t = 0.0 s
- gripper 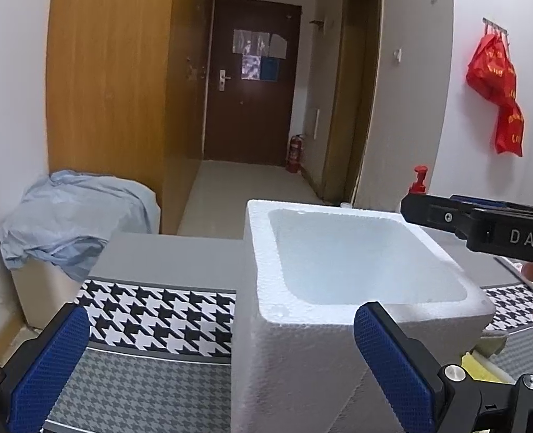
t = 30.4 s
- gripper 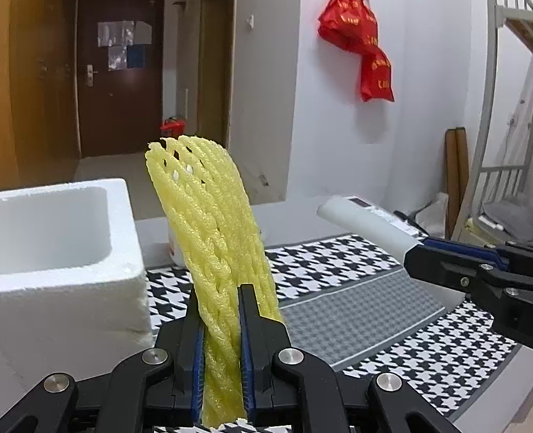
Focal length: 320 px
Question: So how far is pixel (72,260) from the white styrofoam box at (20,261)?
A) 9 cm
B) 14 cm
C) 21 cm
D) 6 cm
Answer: D

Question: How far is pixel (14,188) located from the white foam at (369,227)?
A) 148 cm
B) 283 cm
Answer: A

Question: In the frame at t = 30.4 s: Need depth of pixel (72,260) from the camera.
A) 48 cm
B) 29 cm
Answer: B

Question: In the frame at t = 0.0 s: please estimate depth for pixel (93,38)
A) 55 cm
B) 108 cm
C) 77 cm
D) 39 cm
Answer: B

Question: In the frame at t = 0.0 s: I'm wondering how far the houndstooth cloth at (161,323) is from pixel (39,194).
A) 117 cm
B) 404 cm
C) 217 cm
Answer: A

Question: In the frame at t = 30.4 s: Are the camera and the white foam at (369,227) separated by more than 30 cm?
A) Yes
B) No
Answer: B

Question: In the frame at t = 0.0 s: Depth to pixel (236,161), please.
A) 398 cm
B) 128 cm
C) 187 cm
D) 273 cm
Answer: A

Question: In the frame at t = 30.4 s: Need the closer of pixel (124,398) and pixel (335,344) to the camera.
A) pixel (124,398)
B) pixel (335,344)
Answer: A

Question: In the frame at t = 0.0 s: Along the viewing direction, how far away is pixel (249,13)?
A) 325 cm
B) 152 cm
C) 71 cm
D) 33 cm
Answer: A

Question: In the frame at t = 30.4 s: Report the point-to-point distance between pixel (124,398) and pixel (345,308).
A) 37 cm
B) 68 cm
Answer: A

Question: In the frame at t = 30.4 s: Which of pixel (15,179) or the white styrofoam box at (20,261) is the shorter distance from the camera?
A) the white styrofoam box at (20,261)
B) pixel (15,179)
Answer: A

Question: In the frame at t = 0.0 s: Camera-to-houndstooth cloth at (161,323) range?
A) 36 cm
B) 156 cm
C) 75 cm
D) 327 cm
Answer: A

